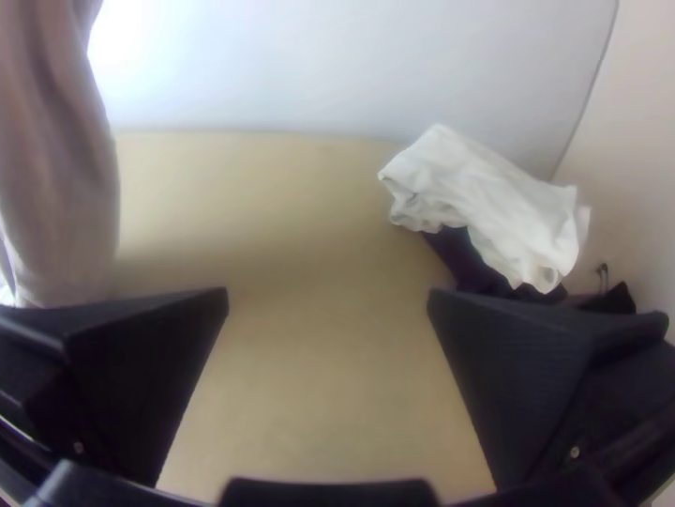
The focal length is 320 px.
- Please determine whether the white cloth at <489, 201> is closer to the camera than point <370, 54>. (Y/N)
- Y.
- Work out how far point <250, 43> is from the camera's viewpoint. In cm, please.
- ~53.0 centimetres.
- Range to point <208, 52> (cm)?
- ~54.2 centimetres.
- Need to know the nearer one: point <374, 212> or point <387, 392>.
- Point <387, 392>.
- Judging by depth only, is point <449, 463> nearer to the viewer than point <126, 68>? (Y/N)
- Y.
